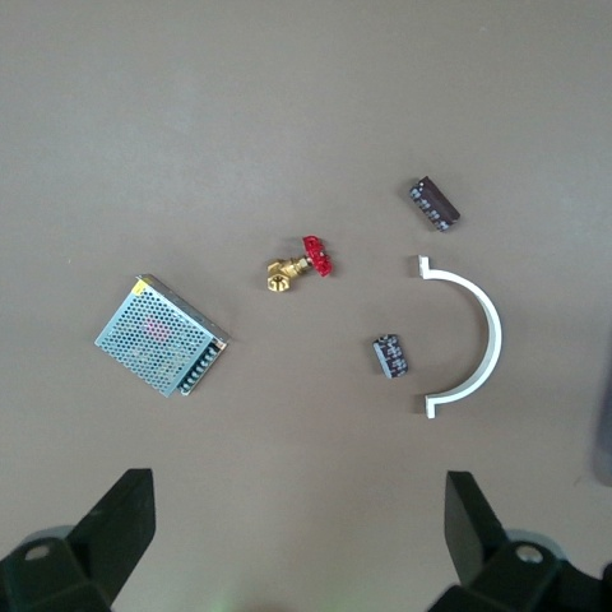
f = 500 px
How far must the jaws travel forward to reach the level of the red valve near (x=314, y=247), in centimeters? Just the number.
40.3
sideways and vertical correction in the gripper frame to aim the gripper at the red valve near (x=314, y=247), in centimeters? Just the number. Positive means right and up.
-0.9, 9.9
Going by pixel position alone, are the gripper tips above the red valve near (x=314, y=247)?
no
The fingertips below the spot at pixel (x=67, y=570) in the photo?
no
